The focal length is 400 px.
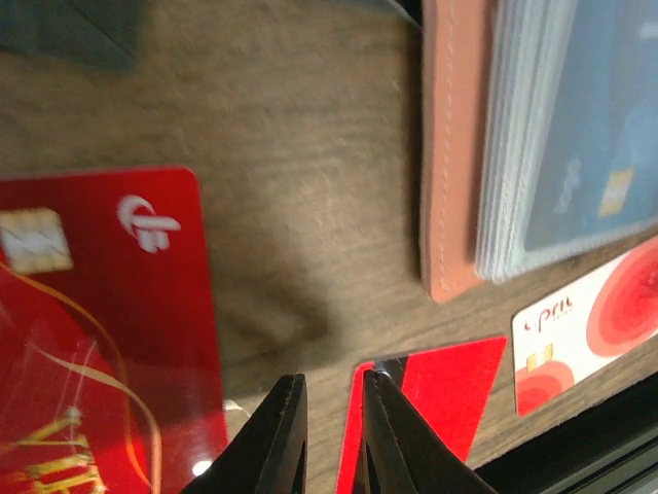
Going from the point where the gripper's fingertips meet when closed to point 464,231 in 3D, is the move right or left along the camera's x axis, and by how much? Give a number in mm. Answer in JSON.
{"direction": "right", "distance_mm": 30}

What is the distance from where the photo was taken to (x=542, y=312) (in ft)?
0.422

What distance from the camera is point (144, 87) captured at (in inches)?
2.51

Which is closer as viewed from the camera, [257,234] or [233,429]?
[257,234]

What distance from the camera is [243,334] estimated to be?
9.1 centimetres

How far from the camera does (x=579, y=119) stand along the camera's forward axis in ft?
0.265

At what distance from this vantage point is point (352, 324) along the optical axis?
10.2 centimetres

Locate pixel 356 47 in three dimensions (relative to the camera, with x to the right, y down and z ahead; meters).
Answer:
(0.004, -0.037, 0.073)

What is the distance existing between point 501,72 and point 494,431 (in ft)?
0.427

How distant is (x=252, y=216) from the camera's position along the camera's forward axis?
0.080 m

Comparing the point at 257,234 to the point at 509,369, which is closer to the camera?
the point at 257,234

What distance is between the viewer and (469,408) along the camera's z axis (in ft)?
0.450

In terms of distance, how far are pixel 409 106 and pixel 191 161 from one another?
4.4cm

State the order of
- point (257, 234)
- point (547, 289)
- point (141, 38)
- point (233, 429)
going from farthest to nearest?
point (547, 289) → point (233, 429) → point (257, 234) → point (141, 38)

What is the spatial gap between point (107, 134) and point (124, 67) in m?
0.011

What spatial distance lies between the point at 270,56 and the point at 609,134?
0.072m

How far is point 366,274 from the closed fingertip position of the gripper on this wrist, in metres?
0.030

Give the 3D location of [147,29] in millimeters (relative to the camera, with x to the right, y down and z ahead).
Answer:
(-28, -34, 60)

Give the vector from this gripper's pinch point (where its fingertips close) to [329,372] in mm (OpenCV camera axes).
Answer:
(-2, -3, 10)

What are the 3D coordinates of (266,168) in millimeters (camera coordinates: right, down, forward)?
(-13, -16, 77)

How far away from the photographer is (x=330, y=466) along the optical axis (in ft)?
0.403

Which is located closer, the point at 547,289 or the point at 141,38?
the point at 141,38

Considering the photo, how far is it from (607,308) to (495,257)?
82 mm

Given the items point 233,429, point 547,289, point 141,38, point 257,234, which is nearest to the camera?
point 141,38

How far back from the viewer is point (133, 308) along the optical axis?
0.257 feet

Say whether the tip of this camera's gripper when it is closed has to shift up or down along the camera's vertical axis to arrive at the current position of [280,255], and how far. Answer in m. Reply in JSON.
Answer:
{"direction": "up", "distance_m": 0.034}
